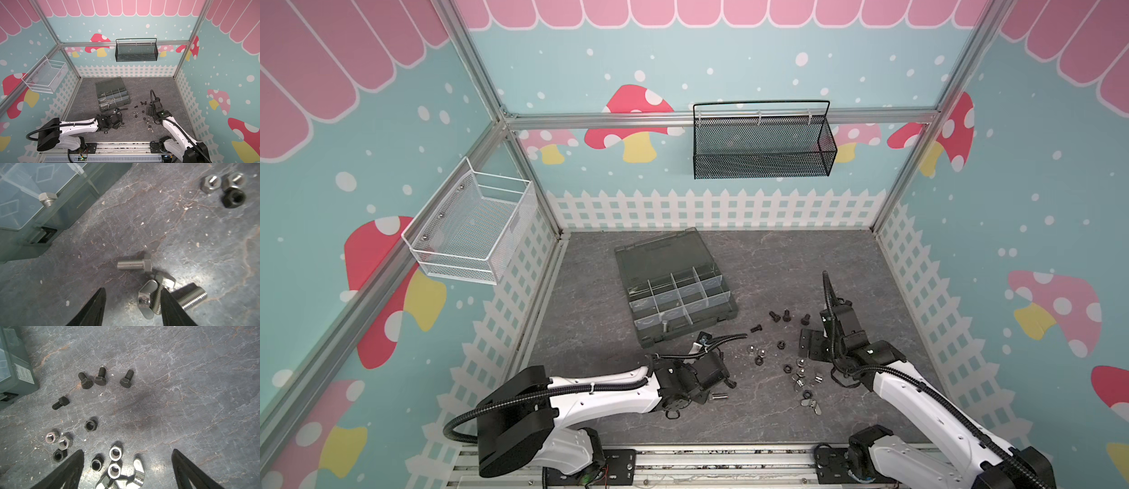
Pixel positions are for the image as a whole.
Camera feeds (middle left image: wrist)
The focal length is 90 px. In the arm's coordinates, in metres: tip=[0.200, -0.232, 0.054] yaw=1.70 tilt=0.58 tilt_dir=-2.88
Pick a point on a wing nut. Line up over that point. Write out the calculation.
Wing nut: pixel (146, 298)
Going straight down, the gripper lands at: (133, 280)
Gap right in the image ≈ 0.018 m
Gap up in the image ≈ -0.017 m
Image right, in the arm's axes = (cos(yaw), sin(yaw)) = (cos(1.70), sin(1.70)) = (-0.129, 0.992)
Image up, in the arm's axes = (-sin(yaw), cos(yaw)) = (-0.992, -0.129)
Move = gap right * image right + gap up * image up = 0.018 * (-0.129, 0.992) + (-0.017) * (-0.992, -0.129) = (0.015, 0.020) m
Target = tip + move = (0.200, -0.232) + (0.015, 0.020) = (0.215, -0.212) m
Distance to move = sqrt(0.015^2 + 0.020^2) = 0.025 m
Lined up before the move (within 0.02 m)? 0.025 >= 0.02, so no
